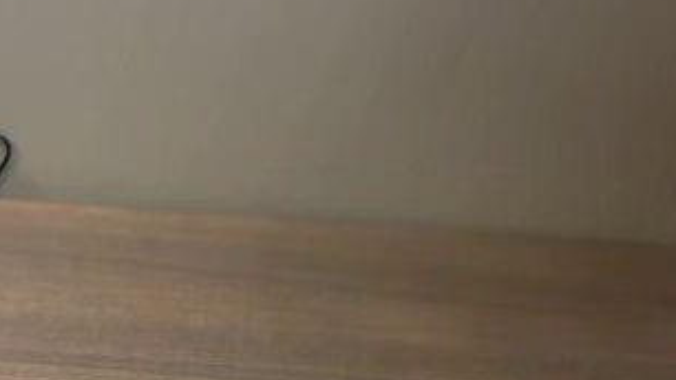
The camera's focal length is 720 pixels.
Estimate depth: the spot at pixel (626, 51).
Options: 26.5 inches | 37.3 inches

26.5 inches

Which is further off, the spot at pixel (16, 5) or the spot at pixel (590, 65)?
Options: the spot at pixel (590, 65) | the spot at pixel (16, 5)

the spot at pixel (590, 65)

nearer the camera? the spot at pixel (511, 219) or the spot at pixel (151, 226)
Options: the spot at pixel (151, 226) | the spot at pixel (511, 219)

the spot at pixel (151, 226)

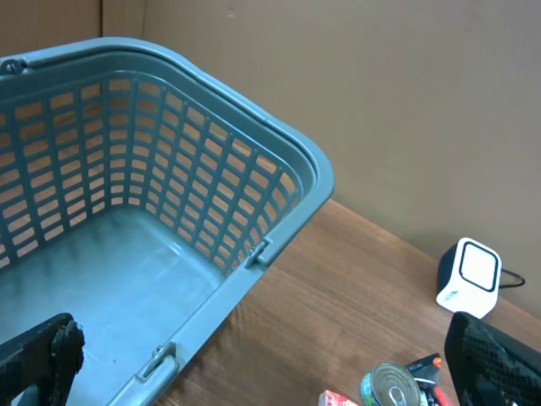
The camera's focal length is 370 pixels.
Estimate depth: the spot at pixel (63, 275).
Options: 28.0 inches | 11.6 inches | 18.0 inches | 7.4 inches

18.0 inches

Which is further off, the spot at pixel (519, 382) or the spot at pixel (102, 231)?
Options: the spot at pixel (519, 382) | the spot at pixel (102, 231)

the spot at pixel (102, 231)

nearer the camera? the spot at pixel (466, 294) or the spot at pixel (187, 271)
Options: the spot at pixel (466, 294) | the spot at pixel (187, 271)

the spot at pixel (187, 271)

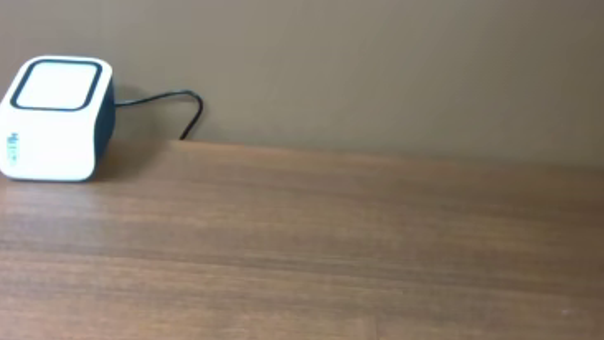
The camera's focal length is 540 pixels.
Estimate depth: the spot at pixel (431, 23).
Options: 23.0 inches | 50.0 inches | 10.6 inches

23.0 inches

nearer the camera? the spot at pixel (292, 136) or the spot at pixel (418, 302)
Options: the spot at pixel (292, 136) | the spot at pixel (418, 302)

the spot at pixel (418, 302)

